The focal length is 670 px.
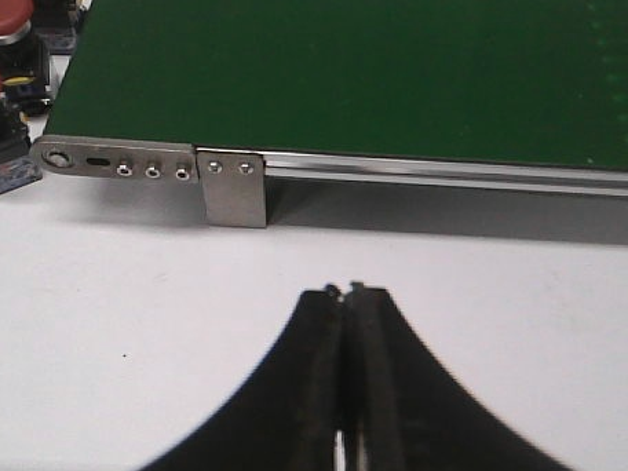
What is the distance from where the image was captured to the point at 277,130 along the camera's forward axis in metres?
0.343

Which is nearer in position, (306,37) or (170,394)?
(170,394)

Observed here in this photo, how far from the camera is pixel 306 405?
3.24 inches

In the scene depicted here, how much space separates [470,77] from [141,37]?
18.4 cm

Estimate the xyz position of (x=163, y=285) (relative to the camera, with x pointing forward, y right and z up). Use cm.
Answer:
(37.5, -8.2, -2.7)

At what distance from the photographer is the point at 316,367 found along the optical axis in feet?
0.306

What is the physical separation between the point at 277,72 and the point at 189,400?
17.5cm

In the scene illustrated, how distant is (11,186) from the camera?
40.2 centimetres

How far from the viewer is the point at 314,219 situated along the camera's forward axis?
15.68 inches

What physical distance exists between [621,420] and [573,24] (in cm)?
22.3

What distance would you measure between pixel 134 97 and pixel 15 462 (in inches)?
7.16

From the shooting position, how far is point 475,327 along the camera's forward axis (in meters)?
0.366

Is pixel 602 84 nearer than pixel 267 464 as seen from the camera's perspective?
No

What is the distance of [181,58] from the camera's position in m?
0.367

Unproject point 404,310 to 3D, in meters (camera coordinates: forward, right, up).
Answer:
(0.371, 0.049, -0.041)

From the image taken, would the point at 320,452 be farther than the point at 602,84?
No

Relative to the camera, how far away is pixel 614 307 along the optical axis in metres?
0.373
